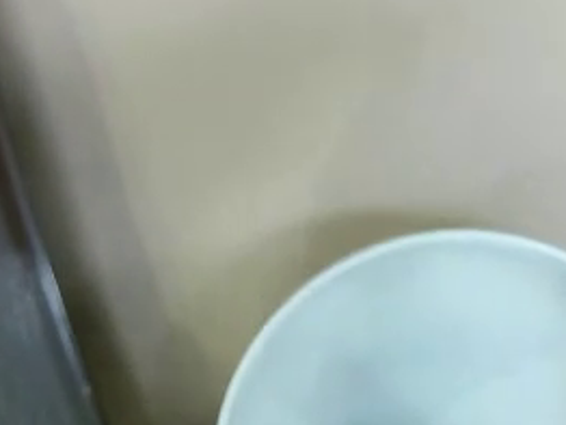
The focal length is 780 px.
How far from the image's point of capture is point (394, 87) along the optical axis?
207mm

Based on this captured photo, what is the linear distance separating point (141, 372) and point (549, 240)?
4.75 inches

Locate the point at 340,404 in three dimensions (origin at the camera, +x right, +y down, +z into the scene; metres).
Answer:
(0.016, 0.053, 0.213)

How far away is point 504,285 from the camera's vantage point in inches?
7.72

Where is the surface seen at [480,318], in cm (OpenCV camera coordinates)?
(5.3, 2.8, 20.6)

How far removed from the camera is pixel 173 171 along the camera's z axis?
0.21 metres

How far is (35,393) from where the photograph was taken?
0.21m

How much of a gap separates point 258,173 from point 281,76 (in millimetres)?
27

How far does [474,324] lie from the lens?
207mm

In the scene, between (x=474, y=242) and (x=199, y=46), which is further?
(x=199, y=46)

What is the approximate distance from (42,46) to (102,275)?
0.217ft

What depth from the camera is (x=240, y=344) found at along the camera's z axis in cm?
21.4

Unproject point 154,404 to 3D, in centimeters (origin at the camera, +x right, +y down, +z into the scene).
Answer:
(-3.7, 5.4, 21.6)

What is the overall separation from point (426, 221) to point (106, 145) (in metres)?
0.09

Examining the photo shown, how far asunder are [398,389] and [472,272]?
1.65 inches

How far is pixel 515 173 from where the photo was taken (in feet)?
0.68

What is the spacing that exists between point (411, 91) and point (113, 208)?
86 mm

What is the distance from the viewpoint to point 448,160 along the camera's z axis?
0.684ft

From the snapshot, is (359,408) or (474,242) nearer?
(474,242)

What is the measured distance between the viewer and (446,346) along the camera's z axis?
8.24 inches

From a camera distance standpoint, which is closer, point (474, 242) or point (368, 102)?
point (474, 242)
